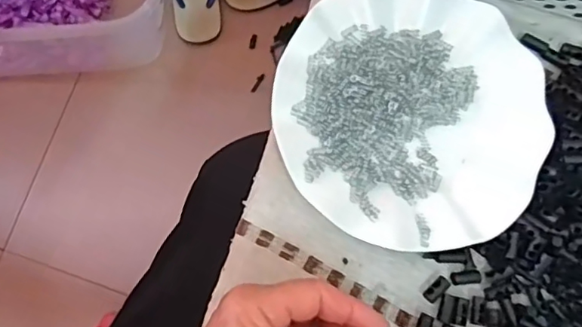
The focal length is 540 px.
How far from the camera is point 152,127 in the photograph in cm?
89.3

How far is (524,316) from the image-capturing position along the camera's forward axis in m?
0.372

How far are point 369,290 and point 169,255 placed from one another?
0.180m

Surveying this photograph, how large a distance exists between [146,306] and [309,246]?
16.2 cm

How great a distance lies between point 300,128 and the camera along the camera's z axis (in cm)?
36.7

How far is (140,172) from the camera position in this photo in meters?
0.894

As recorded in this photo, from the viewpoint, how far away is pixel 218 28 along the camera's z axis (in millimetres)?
889

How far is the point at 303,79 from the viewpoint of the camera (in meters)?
0.372

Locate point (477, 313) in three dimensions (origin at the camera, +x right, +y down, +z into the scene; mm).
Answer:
(121, 97, 375)

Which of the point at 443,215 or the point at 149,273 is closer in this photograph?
the point at 443,215

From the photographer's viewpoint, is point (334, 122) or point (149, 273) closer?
point (334, 122)

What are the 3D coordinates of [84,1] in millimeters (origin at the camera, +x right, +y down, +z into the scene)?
(-342, -268, 849)

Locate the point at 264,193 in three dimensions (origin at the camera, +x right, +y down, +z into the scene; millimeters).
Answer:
(-20, 20, 378)

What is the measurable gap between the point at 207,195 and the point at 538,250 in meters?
0.255

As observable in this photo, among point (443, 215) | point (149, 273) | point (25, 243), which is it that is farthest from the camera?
point (25, 243)

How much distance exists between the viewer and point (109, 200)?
2.895 feet

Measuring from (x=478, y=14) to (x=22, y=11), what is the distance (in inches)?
28.23

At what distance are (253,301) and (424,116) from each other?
0.594 feet

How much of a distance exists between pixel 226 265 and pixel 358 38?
18.5 cm

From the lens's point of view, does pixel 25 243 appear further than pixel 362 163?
Yes

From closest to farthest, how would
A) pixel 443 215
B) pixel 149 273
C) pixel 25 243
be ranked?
pixel 443 215 < pixel 149 273 < pixel 25 243

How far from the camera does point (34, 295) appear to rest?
0.835m

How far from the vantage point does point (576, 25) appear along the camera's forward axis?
40.6 centimetres
